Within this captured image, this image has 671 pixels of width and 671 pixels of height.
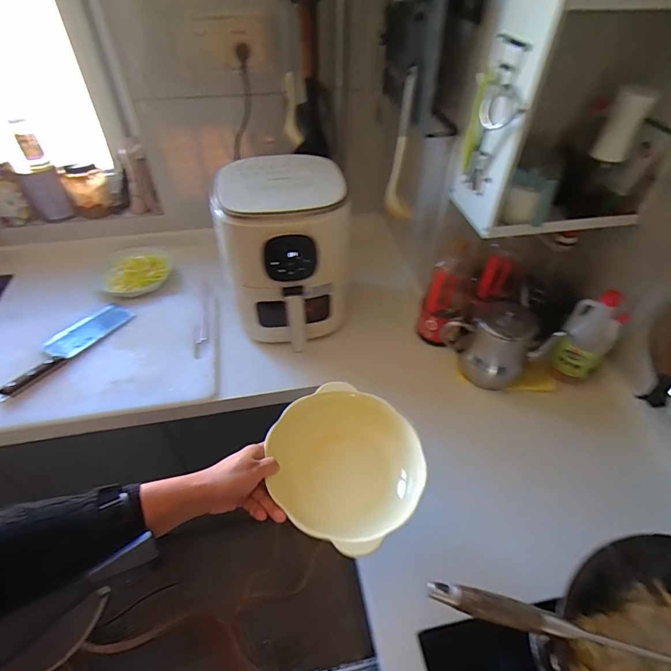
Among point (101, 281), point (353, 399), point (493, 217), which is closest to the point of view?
point (353, 399)

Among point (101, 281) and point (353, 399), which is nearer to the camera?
point (353, 399)

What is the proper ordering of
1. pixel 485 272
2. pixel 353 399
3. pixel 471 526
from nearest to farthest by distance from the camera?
pixel 353 399 → pixel 471 526 → pixel 485 272

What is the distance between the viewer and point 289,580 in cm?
132.2

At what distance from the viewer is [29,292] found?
1.058 metres

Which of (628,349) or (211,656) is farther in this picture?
(211,656)

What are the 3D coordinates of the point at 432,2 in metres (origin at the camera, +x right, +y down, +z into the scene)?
(0.154, -0.533, 0.663)

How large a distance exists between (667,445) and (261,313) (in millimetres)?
777

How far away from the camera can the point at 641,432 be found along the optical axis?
28.43 inches

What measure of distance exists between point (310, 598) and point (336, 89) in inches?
55.73

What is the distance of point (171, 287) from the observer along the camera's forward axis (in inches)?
43.06

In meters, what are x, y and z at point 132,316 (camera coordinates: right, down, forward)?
(-0.493, -0.046, 1.009)

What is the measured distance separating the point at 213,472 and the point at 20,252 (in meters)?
1.050

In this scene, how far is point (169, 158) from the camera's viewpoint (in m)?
1.210

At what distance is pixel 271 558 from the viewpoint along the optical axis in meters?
1.354

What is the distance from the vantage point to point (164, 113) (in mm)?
1040

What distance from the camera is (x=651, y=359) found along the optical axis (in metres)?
0.749

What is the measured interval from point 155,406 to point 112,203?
0.659 m

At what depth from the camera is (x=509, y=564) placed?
2.428 feet

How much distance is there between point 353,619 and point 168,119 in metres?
1.488

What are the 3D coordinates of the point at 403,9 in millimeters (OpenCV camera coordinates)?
(121, -584, 743)

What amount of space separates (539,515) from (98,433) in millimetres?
874

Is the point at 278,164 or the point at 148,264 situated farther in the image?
the point at 148,264
